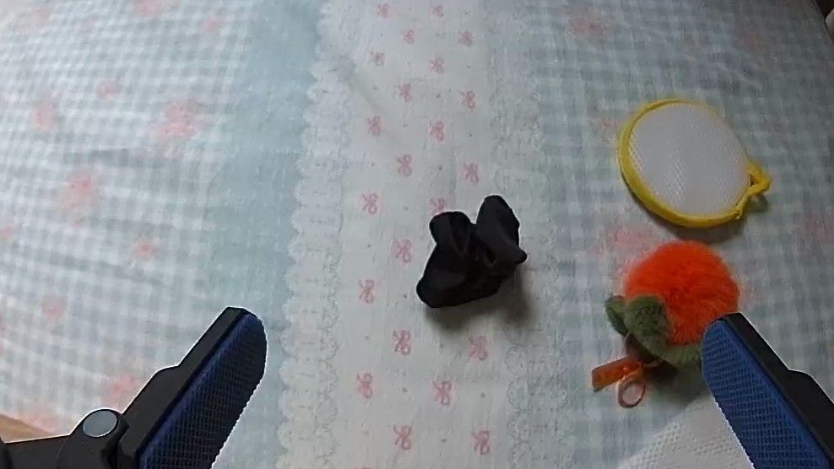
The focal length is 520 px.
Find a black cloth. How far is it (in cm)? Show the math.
Position in the image: (468, 265)
Edges: (425, 269), (518, 235)
Span in pixels = sqrt((518 - 425)^2 + (269 - 235)^2) = 99 px
Real span: about 5.9 cm
Distance = focal length * real span / span in pixels = 520 * 5.9 / 99 = 31.0 cm
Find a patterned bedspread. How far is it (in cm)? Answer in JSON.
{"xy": [107, 136], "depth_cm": 35.2}
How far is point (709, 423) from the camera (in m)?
0.289
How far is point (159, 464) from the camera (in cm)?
6.3
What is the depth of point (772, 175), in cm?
38.4
